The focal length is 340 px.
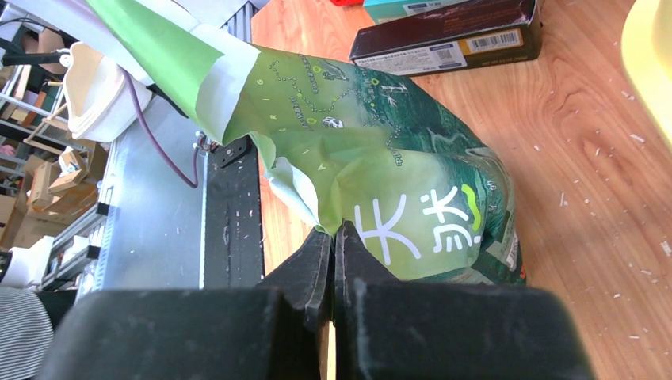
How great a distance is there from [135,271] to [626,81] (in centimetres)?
74.0

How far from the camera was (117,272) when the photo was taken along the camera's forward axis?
677 millimetres

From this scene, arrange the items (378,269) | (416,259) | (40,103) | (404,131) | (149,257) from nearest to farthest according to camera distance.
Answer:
1. (378,269)
2. (416,259)
3. (404,131)
4. (149,257)
5. (40,103)

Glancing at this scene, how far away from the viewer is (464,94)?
1.118ft

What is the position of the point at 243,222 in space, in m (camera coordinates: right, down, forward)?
(-0.126, 0.048, 0.483)

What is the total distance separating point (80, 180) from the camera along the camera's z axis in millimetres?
2373

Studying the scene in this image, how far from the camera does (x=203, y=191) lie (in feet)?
1.884

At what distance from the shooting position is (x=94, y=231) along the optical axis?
2.723ft

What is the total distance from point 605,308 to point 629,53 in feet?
0.524

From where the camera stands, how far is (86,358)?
1.20 inches

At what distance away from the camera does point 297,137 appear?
174 mm

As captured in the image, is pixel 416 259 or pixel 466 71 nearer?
pixel 416 259

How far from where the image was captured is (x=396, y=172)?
161mm

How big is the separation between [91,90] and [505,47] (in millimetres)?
1127

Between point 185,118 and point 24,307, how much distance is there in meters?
0.540

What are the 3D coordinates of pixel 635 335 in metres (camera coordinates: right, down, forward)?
(0.189, 0.092, 0.211)

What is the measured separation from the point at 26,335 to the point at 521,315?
989 millimetres

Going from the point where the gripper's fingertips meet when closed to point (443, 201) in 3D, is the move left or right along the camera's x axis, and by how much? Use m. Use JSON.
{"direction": "right", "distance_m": 0.058}

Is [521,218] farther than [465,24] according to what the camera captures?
No

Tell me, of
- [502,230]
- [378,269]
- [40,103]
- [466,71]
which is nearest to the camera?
[378,269]

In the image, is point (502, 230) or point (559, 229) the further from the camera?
point (559, 229)

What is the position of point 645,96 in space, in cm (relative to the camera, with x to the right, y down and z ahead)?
(16.6, -4.8, 17.9)

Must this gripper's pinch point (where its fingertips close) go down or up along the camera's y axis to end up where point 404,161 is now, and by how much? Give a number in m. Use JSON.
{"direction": "up", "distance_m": 0.031}

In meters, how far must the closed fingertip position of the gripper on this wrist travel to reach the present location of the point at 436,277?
0.059

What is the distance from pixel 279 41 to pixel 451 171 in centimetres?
52.5

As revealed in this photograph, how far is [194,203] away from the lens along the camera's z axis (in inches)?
22.92

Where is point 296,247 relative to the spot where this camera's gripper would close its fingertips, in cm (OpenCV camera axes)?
(-3.7, 5.3, 26.0)
